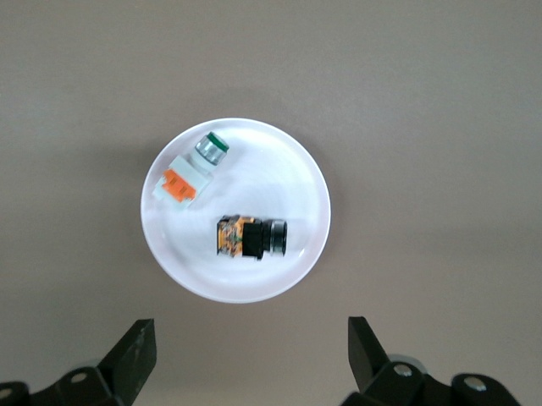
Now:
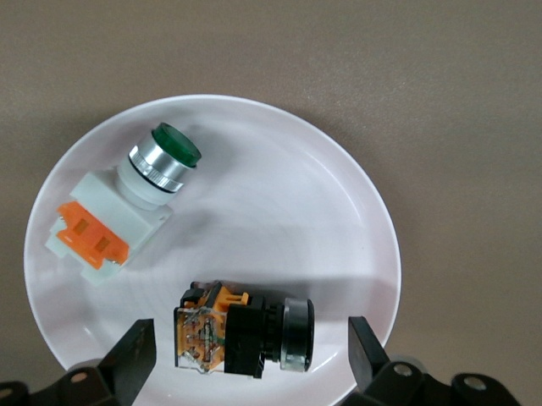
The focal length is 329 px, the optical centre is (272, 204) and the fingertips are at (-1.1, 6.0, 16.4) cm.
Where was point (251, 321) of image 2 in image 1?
[255, 228]
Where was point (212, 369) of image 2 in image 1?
[236, 255]
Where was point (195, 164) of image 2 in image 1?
[226, 151]
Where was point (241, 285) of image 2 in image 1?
[250, 216]
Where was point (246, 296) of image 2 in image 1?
[252, 219]
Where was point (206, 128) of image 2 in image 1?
[231, 134]
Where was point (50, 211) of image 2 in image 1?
[155, 176]
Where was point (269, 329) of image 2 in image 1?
[264, 233]
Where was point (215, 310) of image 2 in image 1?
[237, 224]
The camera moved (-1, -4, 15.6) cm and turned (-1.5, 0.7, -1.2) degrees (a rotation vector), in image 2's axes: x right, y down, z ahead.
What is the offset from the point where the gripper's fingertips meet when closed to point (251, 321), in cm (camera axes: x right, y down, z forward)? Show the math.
Same point in image 1: (255, 228)
Lens distortion: small
Corrected for the turn = (255, 228) rotated by (1.5, -0.7, 1.2) degrees = (251, 219)
Disparity in y = 219 - 321 = -102 px
Pixels from centre = 219 - 204 = 15 px
Depth = (focal length · move down - pixels from centre · move ahead) / disparity = (329 · (-4) - 15 · 15.6) / (-102) = (-1316 - 234) / (-102) = -1550 / (-102) = 15.2 cm
Right of the camera = (x - centre x) · depth / focal length = (251 - 272) · 15.2 / 329 = -1.0 cm
Down from the camera = (y - centre y) · depth / focal length = (321 - 204) · 15.2 / 329 = 5.4 cm
From the fingertips = (right, down, depth) - fingertips = (-1.0, 5.4, 15.2) - (-1.1, 6.0, 16.4) = (0.1, -0.6, -1.2) cm
Between the fingers? yes
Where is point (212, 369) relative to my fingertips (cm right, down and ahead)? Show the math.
Same point in image 1: (236, 255)
Lens distortion: small
Corrected for the turn = (236, 255) rotated by (1.5, -0.7, 1.2) degrees = (231, 245)
Disparity in y = 245 - 369 = -124 px
Pixels from centre = 245 - 204 = 41 px
Depth = (focal length · move down - pixels from centre · move ahead) / disparity = (329 · (-4) - 41 · 15.6) / (-124) = (-1316 - 639.6) / (-124) = -1955.6 / (-124) = 15.8 cm
Right of the camera = (x - centre x) · depth / focal length = (212 - 272) · 15.8 / 329 = -2.9 cm
Down from the camera = (y - centre y) · depth / focal length = (369 - 204) · 15.8 / 329 = 7.9 cm
From the fingertips = (right, down, depth) - fingertips = (-2.9, 7.9, 15.8) - (-1.1, 6.0, 16.4) = (-1.8, 1.9, -0.6) cm
Between the fingers? no
